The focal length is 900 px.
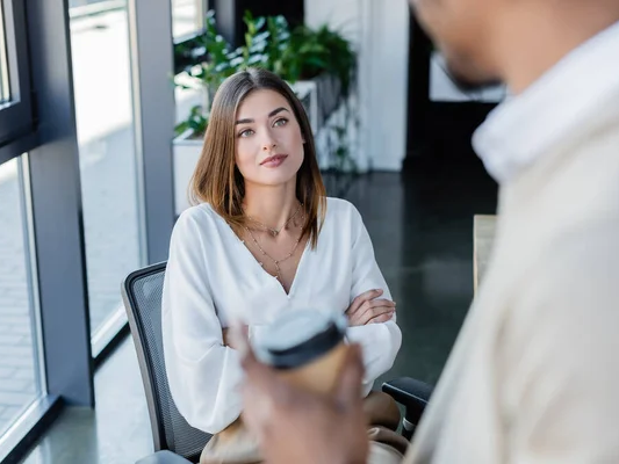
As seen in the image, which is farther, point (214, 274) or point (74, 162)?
point (74, 162)

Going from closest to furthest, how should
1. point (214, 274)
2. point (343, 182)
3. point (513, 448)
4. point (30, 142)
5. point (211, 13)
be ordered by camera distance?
point (513, 448)
point (214, 274)
point (30, 142)
point (211, 13)
point (343, 182)

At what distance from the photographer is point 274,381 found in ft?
2.04

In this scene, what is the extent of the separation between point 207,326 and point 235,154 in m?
0.45

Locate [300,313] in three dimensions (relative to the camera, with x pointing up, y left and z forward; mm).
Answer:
(-67, 8, 732)

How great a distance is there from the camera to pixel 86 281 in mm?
3419

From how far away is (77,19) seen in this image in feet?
12.7

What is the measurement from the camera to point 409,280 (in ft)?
16.5

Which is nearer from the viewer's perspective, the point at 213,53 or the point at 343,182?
the point at 213,53

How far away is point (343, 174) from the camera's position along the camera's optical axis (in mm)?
7213

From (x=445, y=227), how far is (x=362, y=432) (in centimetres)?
540

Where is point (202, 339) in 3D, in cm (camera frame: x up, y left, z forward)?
(-23, 23, 190)

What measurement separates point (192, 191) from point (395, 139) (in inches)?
211

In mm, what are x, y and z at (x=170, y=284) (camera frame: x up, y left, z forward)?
(-116, 307, 1986)

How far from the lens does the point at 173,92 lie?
448 cm

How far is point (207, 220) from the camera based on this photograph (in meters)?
2.04

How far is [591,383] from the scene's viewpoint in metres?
0.43

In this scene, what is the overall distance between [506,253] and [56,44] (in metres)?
2.91

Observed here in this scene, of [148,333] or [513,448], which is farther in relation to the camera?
[148,333]

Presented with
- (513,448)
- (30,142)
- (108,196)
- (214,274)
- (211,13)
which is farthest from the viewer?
(211,13)

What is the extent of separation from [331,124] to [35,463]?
14.3 feet

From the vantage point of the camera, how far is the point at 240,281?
6.55ft

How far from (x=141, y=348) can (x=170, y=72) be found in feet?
8.67
